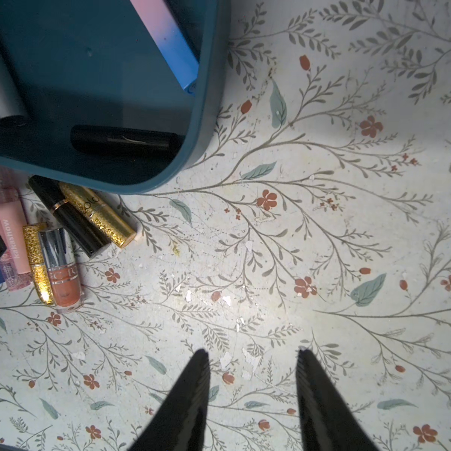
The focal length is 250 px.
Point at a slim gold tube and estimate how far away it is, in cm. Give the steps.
Pixel: (35, 259)
Edges: (34, 224), (42, 301)
Apparent span = sqrt((42 - 34)^2 + (301 - 224)^2) = 77 px
Real span ≈ 6.8 cm
Distance = focal length * real span / apparent span = 250 * 6.8 / 77 = 22.1 cm
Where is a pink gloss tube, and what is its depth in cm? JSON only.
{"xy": [18, 280], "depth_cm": 24.3}
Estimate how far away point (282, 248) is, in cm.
21.1
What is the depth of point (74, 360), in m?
0.268
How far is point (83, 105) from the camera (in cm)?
20.6
